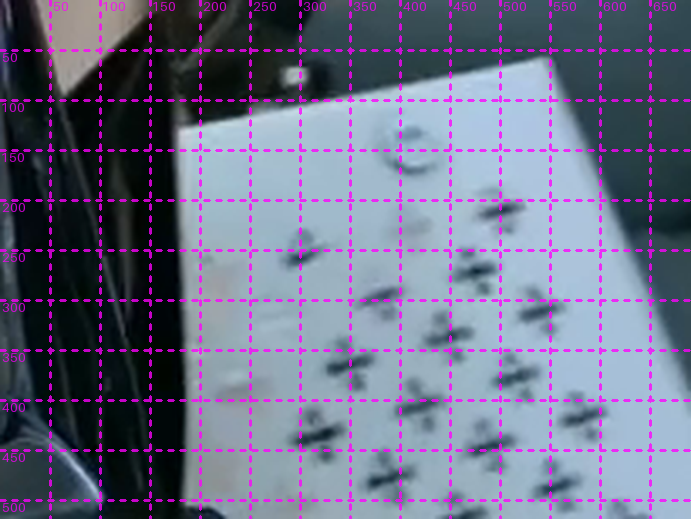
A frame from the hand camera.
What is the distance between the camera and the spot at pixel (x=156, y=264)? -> 11.4 centimeters.
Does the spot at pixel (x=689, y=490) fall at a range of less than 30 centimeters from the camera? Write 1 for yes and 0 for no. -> 1
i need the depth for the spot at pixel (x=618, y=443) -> 16.4 centimeters.
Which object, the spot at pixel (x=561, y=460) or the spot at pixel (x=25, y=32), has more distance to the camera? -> The spot at pixel (x=561, y=460).
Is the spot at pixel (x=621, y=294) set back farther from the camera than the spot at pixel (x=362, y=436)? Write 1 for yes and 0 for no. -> 1
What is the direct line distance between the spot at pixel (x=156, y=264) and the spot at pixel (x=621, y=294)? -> 8.3 centimeters.
